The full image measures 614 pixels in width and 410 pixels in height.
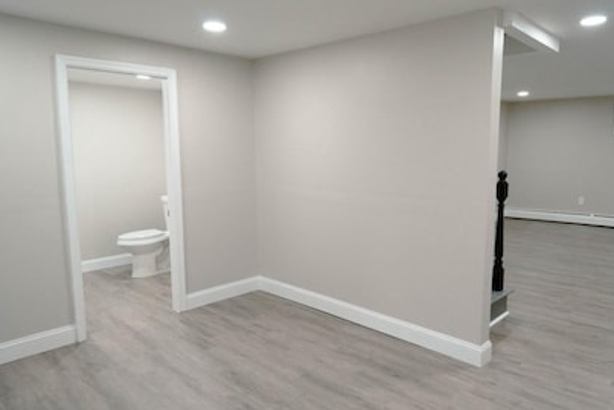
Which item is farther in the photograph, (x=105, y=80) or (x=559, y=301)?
(x=105, y=80)

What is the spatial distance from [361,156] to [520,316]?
2036 millimetres

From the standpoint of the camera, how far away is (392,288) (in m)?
3.46

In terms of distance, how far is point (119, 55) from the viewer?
12.0 ft

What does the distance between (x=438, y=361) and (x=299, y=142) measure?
7.48 feet

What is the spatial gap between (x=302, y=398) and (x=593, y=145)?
25.4ft

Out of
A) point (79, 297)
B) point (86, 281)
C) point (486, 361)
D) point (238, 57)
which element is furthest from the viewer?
point (86, 281)

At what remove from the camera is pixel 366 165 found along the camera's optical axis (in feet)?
11.7

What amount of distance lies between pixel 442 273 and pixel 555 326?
51.7 inches

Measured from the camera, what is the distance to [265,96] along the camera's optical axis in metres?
4.42

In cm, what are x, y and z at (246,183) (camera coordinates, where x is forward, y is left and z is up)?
(458, 60, 22)

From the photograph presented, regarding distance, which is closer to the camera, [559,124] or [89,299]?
[89,299]

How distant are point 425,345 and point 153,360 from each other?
1.99 meters

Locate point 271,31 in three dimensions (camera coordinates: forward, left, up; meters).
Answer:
(3.40, 0.25, 1.35)

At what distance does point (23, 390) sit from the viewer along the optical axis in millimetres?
2910

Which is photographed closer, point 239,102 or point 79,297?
point 79,297

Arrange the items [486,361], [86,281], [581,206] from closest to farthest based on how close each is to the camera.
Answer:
[486,361], [86,281], [581,206]

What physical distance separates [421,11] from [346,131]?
119 cm

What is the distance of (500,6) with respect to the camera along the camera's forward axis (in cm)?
262

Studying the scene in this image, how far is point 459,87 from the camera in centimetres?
286

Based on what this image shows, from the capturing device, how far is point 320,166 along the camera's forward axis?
3.97 meters

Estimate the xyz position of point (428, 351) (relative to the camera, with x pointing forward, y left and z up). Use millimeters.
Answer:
(3179, -921, -1091)

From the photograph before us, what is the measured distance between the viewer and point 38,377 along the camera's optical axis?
3.08 m
